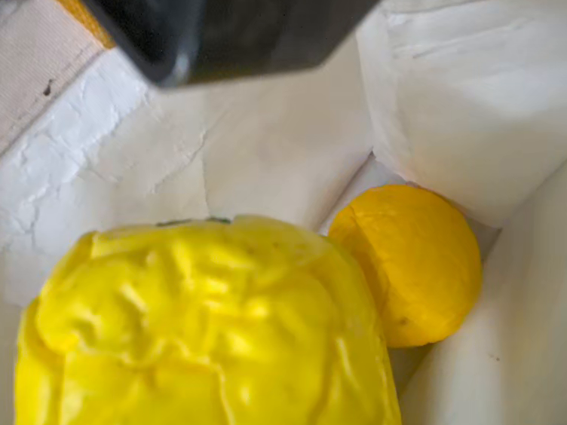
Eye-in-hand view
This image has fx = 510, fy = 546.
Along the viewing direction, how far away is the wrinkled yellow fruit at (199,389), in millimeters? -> 67 mm
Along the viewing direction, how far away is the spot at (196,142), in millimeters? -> 205 mm
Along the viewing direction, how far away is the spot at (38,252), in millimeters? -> 186 mm
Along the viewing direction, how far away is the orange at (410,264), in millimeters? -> 232 mm
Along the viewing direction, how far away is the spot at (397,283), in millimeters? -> 233 mm
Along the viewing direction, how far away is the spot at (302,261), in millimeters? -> 78 mm
